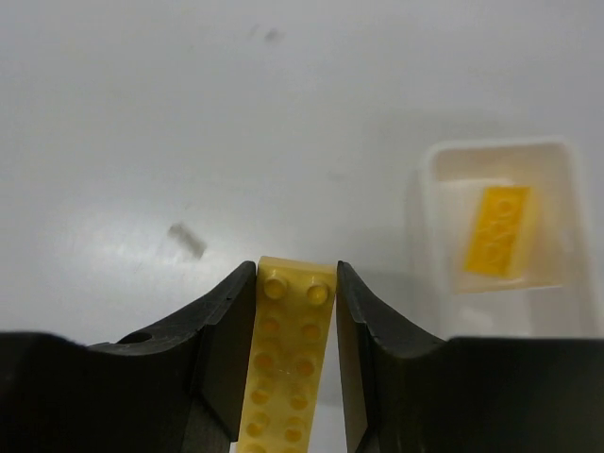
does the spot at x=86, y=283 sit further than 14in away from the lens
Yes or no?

no

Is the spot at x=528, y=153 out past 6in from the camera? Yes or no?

yes

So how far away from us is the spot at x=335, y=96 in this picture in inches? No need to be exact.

11in

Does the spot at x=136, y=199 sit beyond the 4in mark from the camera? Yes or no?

yes

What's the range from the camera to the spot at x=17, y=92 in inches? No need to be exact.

11in

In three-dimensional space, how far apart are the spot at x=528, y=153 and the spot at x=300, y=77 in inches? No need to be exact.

7in

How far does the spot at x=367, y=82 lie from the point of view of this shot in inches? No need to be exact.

11in

